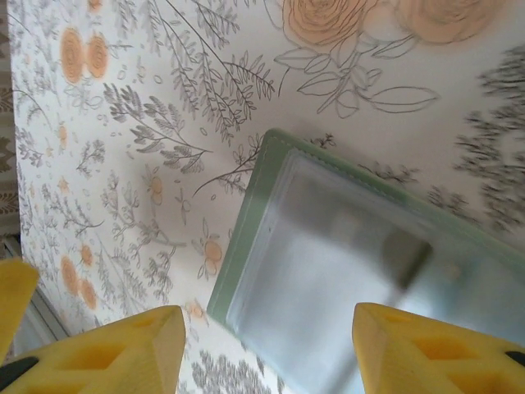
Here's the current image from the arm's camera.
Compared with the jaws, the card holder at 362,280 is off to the right.
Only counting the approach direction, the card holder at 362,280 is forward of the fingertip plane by 0.7 inches.
